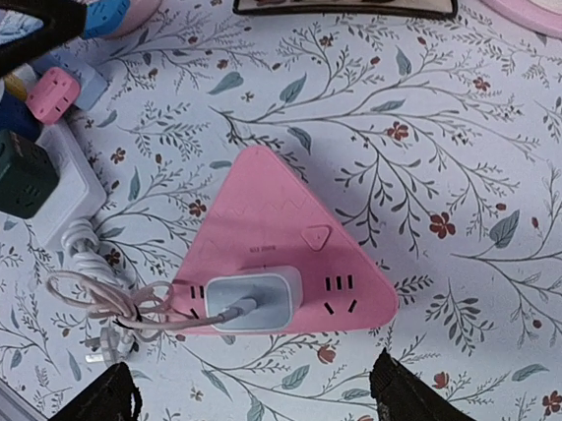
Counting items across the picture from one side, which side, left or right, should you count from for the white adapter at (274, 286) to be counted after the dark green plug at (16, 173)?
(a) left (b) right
a
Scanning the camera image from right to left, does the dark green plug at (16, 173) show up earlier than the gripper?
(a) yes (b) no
b
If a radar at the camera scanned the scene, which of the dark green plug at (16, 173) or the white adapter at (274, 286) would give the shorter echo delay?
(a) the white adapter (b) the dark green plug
a
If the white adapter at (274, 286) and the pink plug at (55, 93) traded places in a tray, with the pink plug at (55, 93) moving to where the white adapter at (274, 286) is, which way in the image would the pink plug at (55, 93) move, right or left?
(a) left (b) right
b
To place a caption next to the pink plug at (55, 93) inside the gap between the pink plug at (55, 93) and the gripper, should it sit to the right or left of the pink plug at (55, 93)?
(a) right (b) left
a
